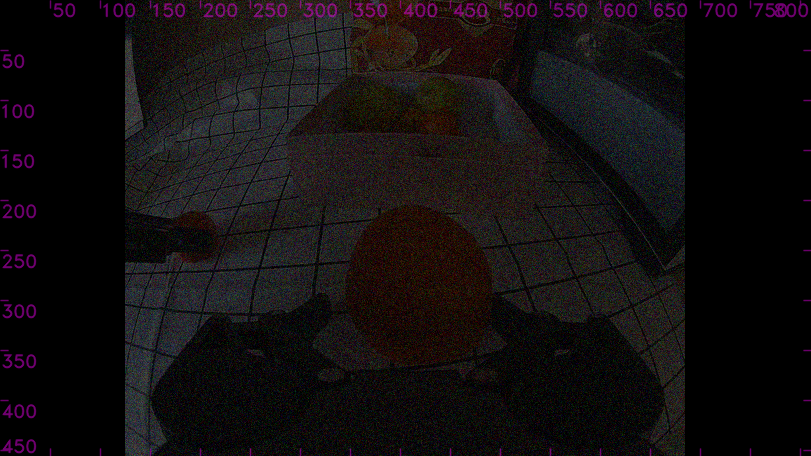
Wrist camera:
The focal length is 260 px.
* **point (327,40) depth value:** 13 inches
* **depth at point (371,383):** 2 inches
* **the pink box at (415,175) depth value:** 7 inches
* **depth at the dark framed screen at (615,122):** 7 inches
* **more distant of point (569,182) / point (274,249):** Point (569,182)
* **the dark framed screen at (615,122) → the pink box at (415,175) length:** 9 inches
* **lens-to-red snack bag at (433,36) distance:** 10 inches
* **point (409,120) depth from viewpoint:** 11 inches
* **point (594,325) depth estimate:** 3 inches
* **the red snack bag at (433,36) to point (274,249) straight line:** 12 inches
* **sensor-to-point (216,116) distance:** 12 inches
